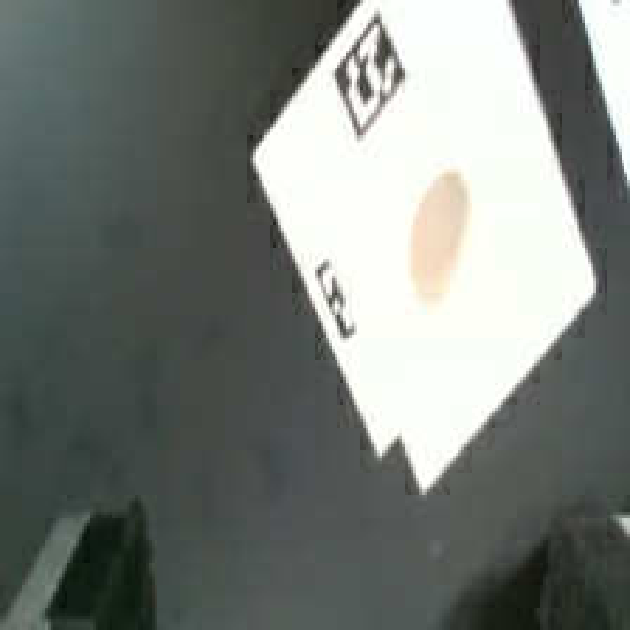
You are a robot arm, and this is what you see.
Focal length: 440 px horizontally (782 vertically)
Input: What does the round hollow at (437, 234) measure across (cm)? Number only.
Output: 2.1
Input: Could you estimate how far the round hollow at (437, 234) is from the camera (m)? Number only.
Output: 0.186
